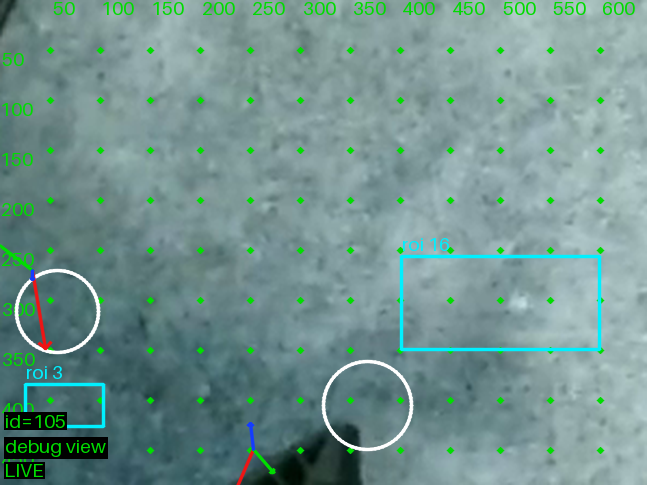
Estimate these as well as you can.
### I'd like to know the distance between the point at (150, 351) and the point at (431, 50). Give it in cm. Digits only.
6.9

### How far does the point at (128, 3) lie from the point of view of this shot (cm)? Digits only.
16.9

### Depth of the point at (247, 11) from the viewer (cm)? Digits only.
16.9

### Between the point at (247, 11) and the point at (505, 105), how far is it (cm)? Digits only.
4.7

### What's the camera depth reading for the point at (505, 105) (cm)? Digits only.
16.6

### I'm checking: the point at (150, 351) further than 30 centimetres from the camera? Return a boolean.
False

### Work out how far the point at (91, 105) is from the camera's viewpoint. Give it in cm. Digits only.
16.5

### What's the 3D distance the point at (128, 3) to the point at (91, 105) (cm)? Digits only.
1.9

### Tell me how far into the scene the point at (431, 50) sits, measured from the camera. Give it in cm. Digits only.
16.8

